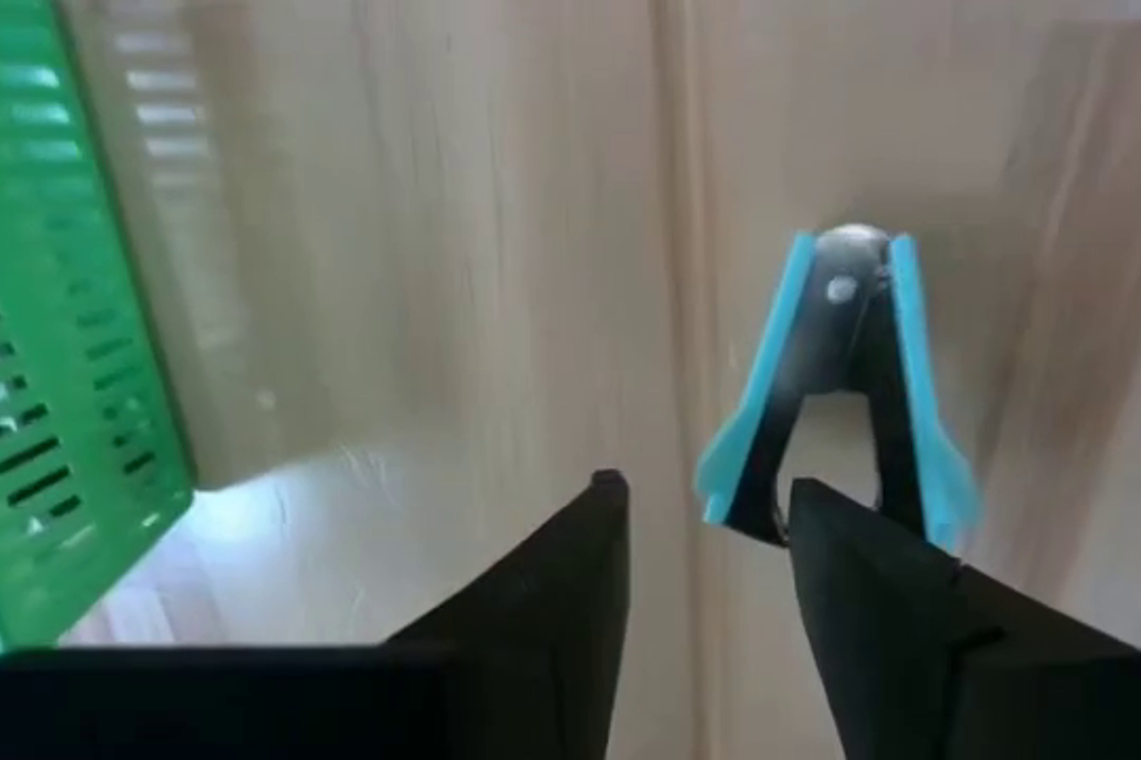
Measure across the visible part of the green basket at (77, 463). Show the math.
Physical size: about 12.7 cm
Edges: (78, 93), (78, 619)
Apparent size = 619 - 93 = 526 px
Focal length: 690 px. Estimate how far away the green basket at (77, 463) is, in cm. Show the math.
Distance = focal length * physical size / apparent size = 690 * 12.7 / 526 = 16.7 cm
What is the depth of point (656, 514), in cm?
17.7
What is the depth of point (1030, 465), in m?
0.151
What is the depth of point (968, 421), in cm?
15.0
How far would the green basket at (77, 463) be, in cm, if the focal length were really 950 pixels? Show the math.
Distance = focal length * physical size / apparent size = 950 * 12.7 / 526 = 22.9 cm
